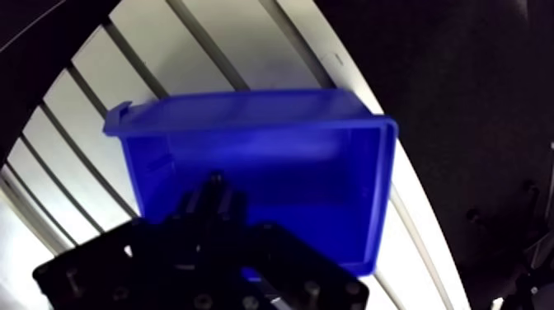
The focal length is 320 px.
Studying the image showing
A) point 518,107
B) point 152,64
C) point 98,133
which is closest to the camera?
point 152,64

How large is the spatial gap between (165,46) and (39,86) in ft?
0.425

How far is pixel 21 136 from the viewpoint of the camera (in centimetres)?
23.7

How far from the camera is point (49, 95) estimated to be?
21.6cm

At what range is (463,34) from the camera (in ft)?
3.238

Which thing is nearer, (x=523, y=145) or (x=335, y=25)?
(x=335, y=25)

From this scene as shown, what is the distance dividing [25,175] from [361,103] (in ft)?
1.055

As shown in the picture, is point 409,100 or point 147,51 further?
point 409,100

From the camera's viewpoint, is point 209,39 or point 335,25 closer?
point 209,39

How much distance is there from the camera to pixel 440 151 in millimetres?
1203

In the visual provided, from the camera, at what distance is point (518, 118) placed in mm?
1120

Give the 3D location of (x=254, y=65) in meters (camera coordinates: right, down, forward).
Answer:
(-0.013, -0.066, 0.206)

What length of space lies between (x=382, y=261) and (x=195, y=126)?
218mm

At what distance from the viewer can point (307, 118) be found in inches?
5.80

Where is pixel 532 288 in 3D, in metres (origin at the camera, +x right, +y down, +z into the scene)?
(1.099, 0.530, 0.929)

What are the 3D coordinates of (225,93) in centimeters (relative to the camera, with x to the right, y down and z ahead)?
(-3.3, -4.8, 21.1)

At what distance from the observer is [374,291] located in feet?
0.970

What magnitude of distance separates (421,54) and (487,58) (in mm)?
320

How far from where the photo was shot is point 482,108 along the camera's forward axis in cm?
111.3

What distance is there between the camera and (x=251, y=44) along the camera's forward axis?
20.0 centimetres

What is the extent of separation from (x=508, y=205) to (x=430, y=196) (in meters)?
0.524

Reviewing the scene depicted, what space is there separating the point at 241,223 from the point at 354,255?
0.096 m

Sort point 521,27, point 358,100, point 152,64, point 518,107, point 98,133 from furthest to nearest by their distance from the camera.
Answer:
point 518,107 > point 521,27 > point 98,133 > point 152,64 > point 358,100
